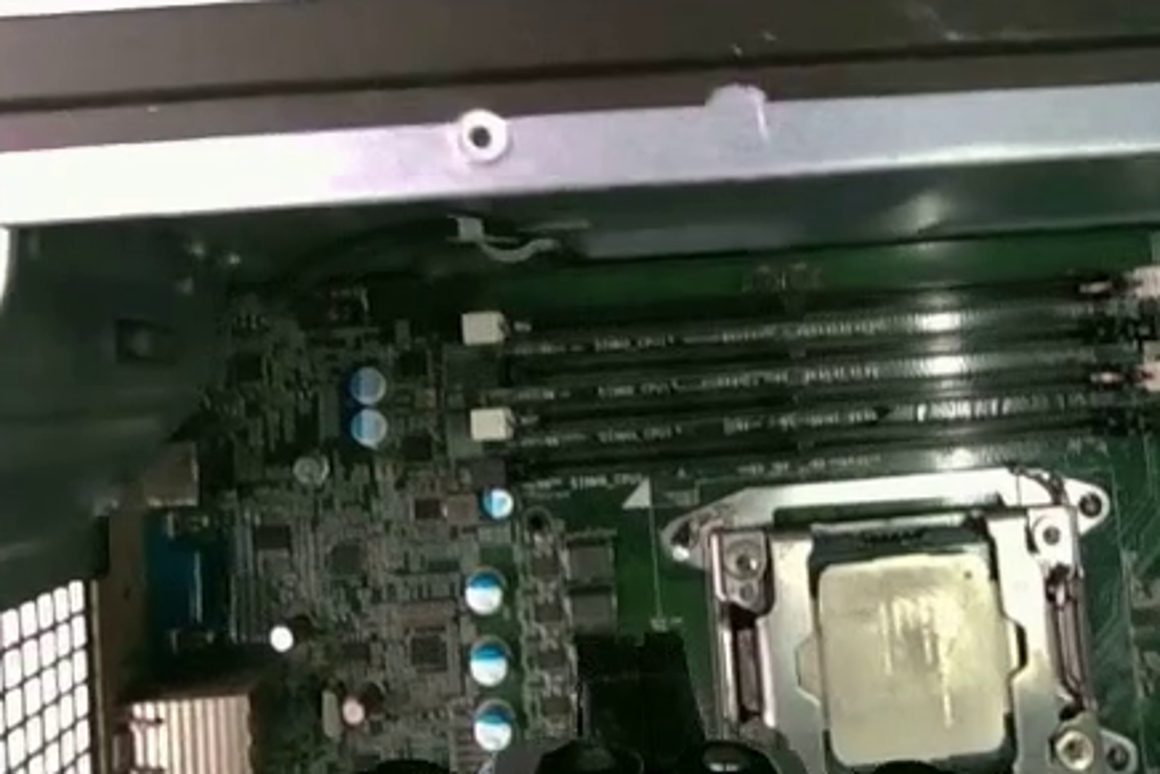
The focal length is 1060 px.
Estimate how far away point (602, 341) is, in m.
0.239
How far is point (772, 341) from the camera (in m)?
0.240
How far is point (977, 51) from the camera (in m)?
0.095
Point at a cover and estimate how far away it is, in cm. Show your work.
Pixel: (897, 504)
Endpoints: (711, 663), (1087, 631)
Span in pixels = sqrt((1087 - 711)**2 + (663 - 631)**2) = 377 px
True span ~ 8.4 cm
Distance from the camera = focal length * true span / span in pixels = 1060 * 8.4 / 377 = 23.6 cm
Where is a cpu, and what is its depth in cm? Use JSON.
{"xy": [911, 645], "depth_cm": 22.8}
